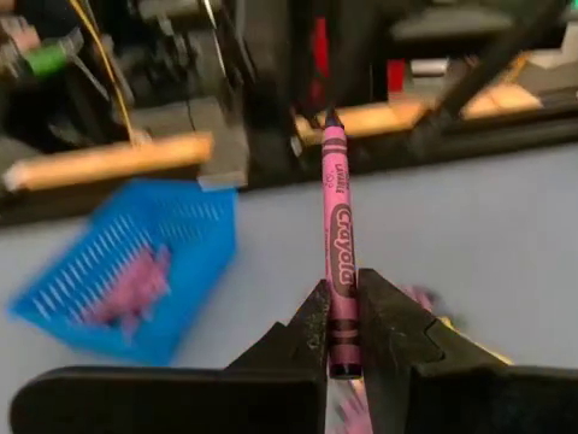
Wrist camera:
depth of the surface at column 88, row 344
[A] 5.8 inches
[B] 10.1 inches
B
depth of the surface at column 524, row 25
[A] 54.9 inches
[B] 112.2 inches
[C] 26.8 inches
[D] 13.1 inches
D
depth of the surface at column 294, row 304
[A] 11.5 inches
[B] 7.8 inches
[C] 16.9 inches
A
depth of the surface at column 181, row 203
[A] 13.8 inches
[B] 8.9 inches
A
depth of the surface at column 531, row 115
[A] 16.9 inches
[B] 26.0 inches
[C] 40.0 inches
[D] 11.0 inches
A
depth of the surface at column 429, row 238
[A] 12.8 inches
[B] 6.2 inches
A
